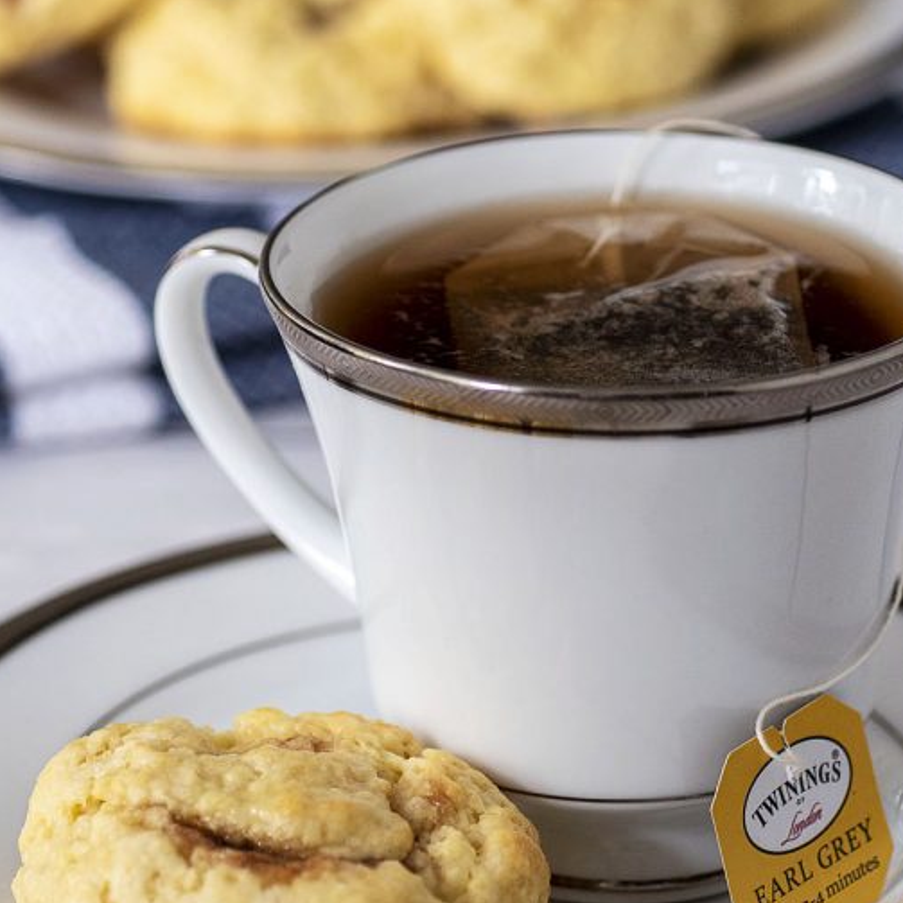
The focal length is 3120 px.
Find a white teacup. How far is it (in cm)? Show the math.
Pixel: (587, 498)
Edge pixels: (171, 376), (896, 569)
Apparent size = √((896 - 171)² + (569 - 376)²) = 750 px
Real size ≈ 9.3 cm
Distance from the camera = focal length · real size / apparent size = 3120 · 9.3 / 750 = 38.7 cm
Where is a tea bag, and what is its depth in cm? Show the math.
Pixel: (629, 304)
Edge pixels: (446, 300), (801, 304)
Apparent size = √((801 - 446)² + (304 - 300)²) = 355 px
Real size ≈ 4.5 cm
Distance from the camera = focal length · real size / apparent size = 3120 · 4.5 / 355 = 39.5 cm
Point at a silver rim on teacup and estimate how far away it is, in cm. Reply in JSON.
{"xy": [611, 399], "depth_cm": 35.9}
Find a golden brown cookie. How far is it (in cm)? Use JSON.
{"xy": [282, 882], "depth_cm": 35.4}
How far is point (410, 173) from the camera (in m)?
0.424
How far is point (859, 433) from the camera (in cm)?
37.3
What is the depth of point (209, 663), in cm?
44.0
